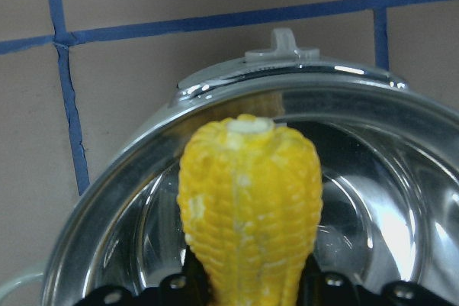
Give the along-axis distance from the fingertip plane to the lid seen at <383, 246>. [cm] Estimated 7.9 centimetres.
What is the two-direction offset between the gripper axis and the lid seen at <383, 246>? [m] The gripper should go 0.101 metres to the right and 0.036 metres down.
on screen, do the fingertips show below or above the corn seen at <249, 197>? The fingertips appear below the corn seen at <249, 197> in the camera image.
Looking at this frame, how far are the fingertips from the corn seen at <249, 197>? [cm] Roughly 5.4 centimetres.
